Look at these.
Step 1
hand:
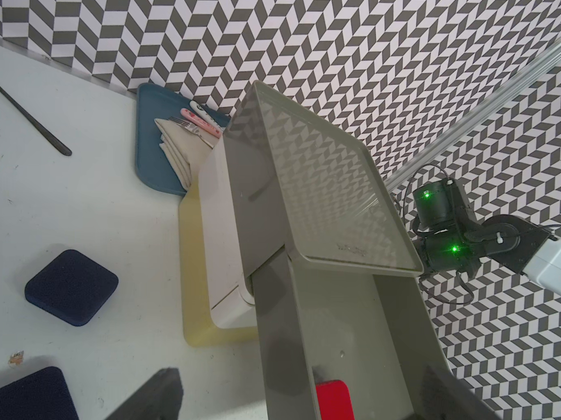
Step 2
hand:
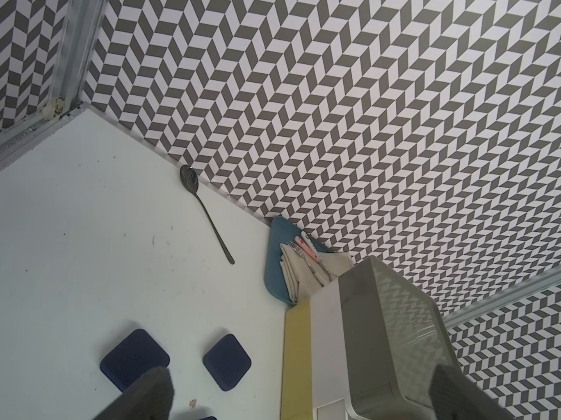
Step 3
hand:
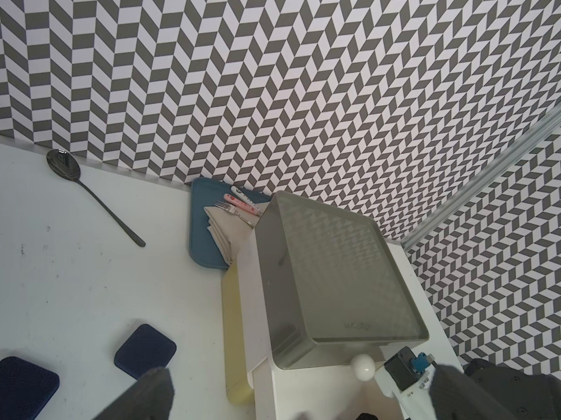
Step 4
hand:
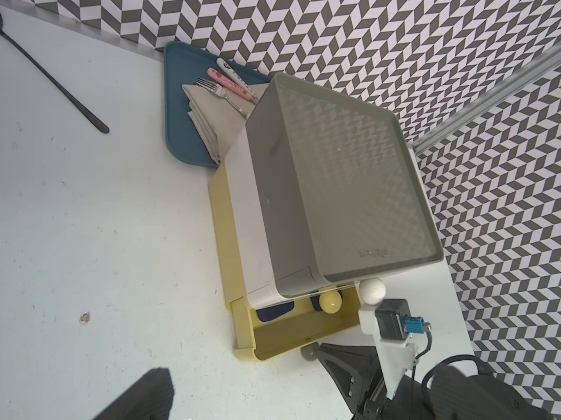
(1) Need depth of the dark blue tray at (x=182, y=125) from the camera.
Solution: 44.3cm, roughly.
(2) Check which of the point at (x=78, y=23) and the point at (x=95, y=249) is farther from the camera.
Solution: The point at (x=78, y=23) is further.
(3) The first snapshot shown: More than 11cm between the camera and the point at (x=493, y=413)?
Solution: no
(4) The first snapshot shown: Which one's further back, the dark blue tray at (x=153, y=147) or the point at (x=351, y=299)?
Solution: the dark blue tray at (x=153, y=147)
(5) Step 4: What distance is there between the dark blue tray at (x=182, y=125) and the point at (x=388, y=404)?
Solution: 44.6cm or so.
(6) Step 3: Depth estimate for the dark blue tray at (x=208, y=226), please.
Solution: I'd say 53.7cm.
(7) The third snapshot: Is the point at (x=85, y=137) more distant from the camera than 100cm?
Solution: no
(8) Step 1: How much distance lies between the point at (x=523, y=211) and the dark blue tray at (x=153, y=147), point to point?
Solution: Estimated: 82.8cm.
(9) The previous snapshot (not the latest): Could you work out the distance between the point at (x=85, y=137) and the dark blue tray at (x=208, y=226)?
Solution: They're about 25.7cm apart.
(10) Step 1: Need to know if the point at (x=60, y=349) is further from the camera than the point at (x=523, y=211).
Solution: no
